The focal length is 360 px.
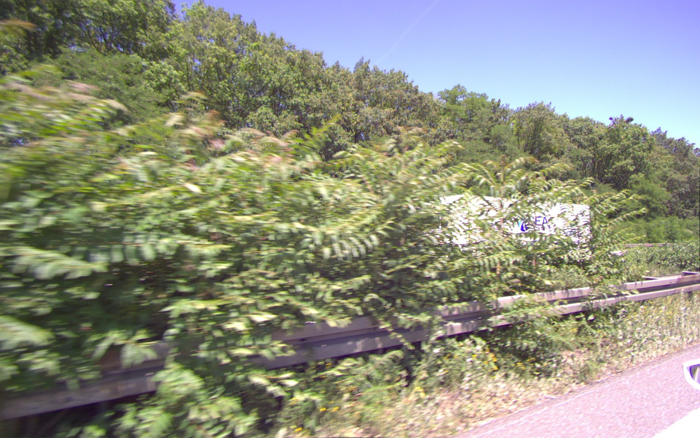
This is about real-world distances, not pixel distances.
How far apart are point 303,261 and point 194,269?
0.71 metres

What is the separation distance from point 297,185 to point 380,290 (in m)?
1.17

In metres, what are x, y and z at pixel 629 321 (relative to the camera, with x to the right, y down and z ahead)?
(3.91, 1.35, 5.09)

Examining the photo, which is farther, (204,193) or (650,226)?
(650,226)

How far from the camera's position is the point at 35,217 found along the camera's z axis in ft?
6.18

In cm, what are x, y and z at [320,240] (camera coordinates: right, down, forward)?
(-23, 13, 258)

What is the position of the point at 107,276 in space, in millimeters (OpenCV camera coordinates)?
(-1310, 283, 1916)

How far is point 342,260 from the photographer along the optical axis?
9.70 ft

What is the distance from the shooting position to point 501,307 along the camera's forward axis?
150 inches

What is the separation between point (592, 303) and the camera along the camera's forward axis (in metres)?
4.85

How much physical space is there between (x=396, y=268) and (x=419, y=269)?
23cm

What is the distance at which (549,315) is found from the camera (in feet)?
12.2

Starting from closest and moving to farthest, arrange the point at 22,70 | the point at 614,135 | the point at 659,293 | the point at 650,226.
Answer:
the point at 22,70 → the point at 659,293 → the point at 650,226 → the point at 614,135

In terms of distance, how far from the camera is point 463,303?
3.28 metres

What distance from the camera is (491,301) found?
3831 mm

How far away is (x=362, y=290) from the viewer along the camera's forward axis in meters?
2.96

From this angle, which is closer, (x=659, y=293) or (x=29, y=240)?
(x=29, y=240)

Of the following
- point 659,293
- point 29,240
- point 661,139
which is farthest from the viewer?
point 661,139

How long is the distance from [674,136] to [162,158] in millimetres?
95415

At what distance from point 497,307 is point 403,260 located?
1.32m

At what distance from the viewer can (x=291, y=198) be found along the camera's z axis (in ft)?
9.20

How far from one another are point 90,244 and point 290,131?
5.59 feet

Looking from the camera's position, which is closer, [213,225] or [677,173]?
[213,225]
